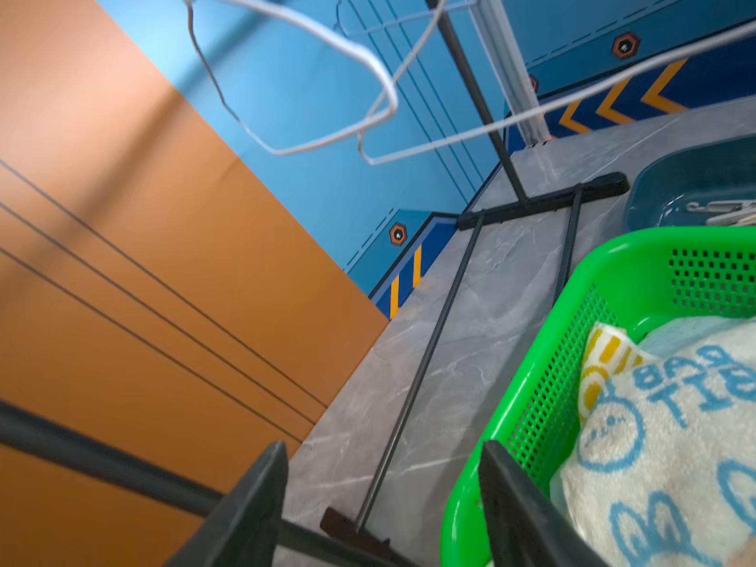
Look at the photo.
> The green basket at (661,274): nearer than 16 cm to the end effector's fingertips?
no
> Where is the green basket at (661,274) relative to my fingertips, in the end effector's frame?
right by 29.1 cm / down by 6.0 cm / forward by 23.8 cm
